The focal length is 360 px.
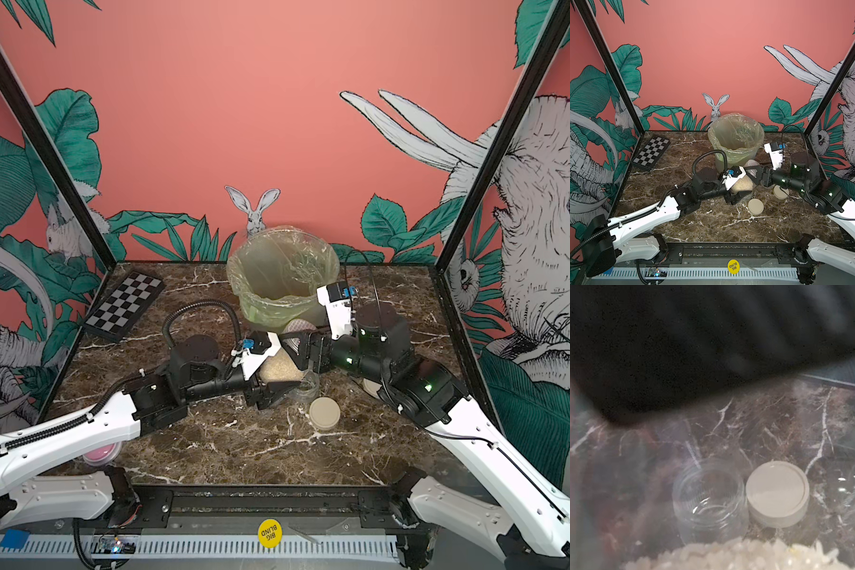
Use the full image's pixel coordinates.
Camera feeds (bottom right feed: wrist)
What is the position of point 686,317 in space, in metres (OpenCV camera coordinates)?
(-0.002, -0.007, 0.025)

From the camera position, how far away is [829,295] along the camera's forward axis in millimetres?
23

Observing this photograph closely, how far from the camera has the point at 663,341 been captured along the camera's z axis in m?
0.026

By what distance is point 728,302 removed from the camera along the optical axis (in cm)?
2.4

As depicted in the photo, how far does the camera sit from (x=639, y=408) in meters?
0.029

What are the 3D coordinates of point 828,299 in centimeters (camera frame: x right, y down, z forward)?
(0.8, -0.8, 2.4)

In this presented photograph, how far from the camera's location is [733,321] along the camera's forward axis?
2.5 centimetres

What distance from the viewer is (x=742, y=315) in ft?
0.081

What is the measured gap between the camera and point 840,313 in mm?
24

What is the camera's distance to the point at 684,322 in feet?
0.084

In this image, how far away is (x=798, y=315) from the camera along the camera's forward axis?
24 millimetres
